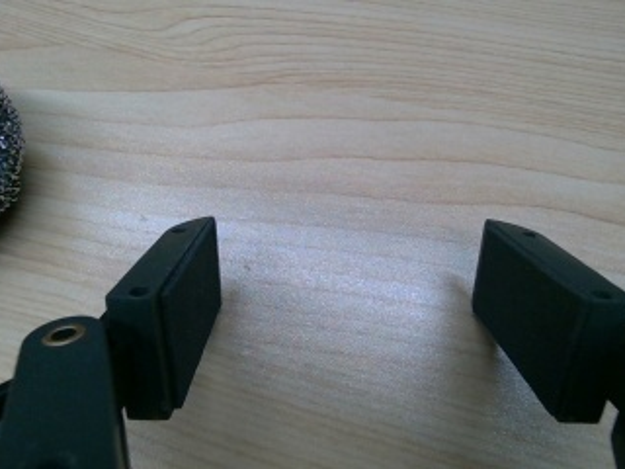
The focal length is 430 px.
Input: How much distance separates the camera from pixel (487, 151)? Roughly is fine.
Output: Estimated at 5 inches.
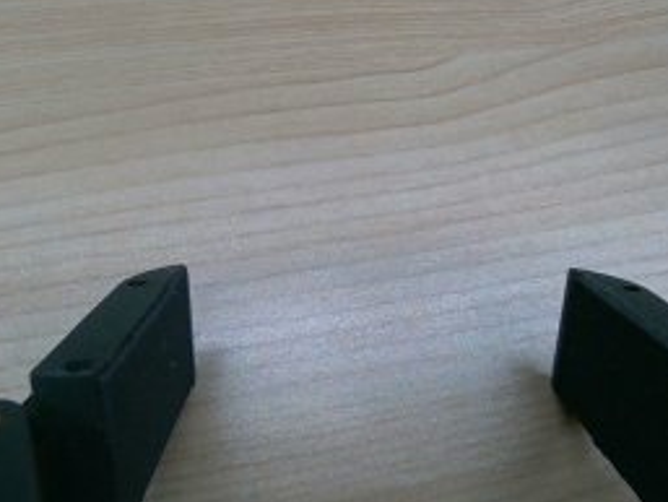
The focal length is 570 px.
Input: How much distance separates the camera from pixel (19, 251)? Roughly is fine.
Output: Estimated at 5 inches.
